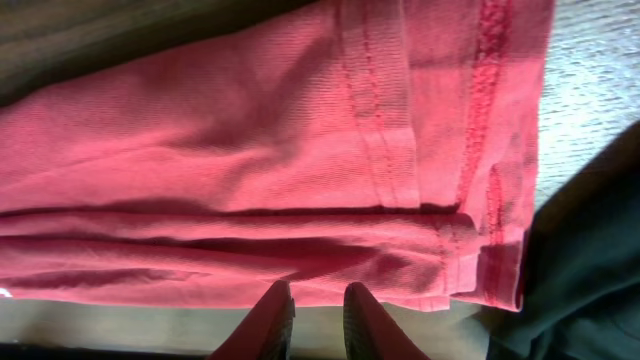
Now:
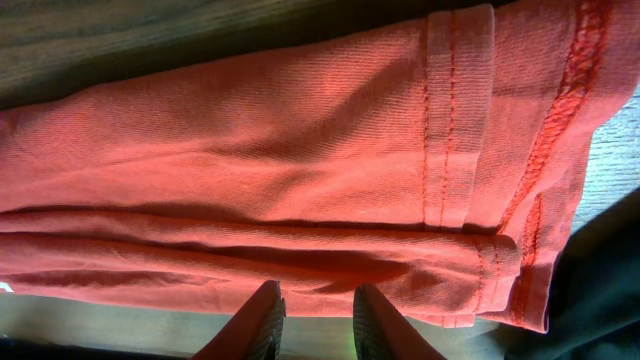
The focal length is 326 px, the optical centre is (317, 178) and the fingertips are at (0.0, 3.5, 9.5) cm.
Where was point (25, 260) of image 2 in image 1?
[9, 264]
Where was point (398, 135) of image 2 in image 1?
[328, 115]
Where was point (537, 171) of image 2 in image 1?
[478, 144]
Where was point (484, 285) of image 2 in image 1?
[446, 265]
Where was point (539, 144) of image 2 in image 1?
[473, 116]
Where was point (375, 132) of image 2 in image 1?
[305, 113]
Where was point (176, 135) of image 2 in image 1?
[126, 130]
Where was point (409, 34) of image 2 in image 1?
[325, 12]
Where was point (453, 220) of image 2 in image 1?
[408, 201]
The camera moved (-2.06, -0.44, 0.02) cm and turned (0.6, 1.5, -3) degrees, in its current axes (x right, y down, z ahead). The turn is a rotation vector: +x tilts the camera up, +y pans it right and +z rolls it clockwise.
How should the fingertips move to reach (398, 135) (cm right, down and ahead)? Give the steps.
In image 1: (328, 115)
Lens distortion: small
With the camera's turn undone = (328, 115) rotated by (-0.6, -1.5, 3) degrees = (323, 119)
Shift in x = 323 - 398 = -75 px
Pixels from centre = 323 - 317 = 6 px
Depth = (focal length · move right - pixels from centre · move ahead) / shift = (326 · (-2.06) - 6 · 0.02) / (-75) = (-671.56 - 0.12) / (-75) = -671.68 / (-75) = 9.0 cm
Right of the camera = (x - centre x) · depth / focal length = (398 - 317) · 9.0 / 326 = 2.2 cm
Down from the camera = (y - centre y) · depth / focal length = (135 - 178) · 9.0 / 326 = -1.2 cm
Offset = (right, down, depth) - fingertips = (2.2, -1.2, 9.0) - (0.0, 3.5, 9.5) = (2.2, -4.7, -0.5) cm
Between the fingers? no
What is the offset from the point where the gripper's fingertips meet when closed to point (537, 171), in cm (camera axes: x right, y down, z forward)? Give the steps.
In image 1: (478, 144)
Lens distortion: small
With the camera's turn undone = (478, 144) rotated by (-0.6, -1.5, 3) degrees = (469, 156)
Shift in x = 469 - 537 = -68 px
Pixels from centre = 469 - 317 = 152 px
Depth = (focal length · move right - pixels from centre · move ahead) / shift = (326 · (-2.06) - 152 · 0.02) / (-68) = (-671.56 - 3.04) / (-68) = -674.6 / (-68) = 9.9 cm
Right of the camera = (x - centre x) · depth / focal length = (537 - 317) · 9.9 / 326 = 6.7 cm
Down from the camera = (y - centre y) · depth / focal length = (171 - 178) · 9.9 / 326 = -0.2 cm
Offset = (right, down, depth) - fingertips = (6.7, -0.2, 9.9) - (0.0, 3.5, 9.5) = (6.7, -3.7, 0.4) cm
Between the fingers? no
